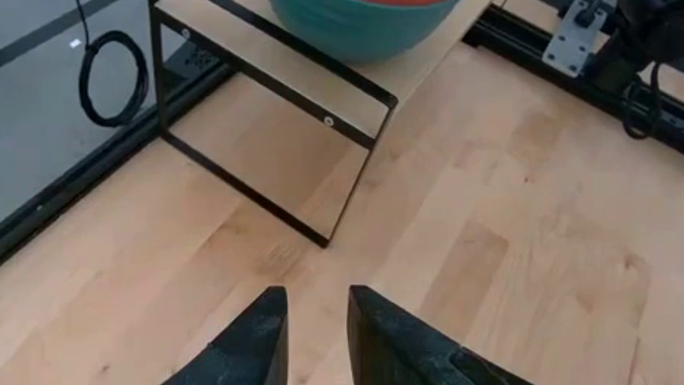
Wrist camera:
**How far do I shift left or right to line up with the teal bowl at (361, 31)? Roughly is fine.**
4 cm right.

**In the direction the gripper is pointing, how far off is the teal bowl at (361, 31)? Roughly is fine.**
23 cm.

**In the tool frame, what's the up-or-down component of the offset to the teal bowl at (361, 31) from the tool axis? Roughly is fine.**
7 cm up in the tool frame.

